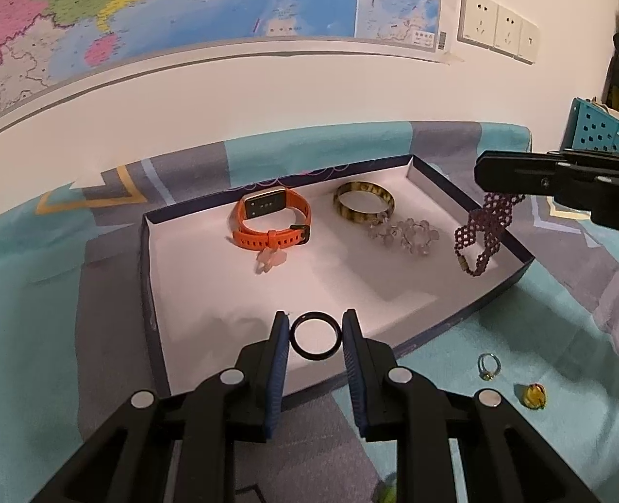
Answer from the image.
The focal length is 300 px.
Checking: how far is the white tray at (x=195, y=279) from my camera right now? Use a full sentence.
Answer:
The z-distance from the camera to the white tray at (x=195, y=279) is 0.220 meters.
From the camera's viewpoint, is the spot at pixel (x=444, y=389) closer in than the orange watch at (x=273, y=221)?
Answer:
yep
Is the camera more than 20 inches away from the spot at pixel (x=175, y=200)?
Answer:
nope
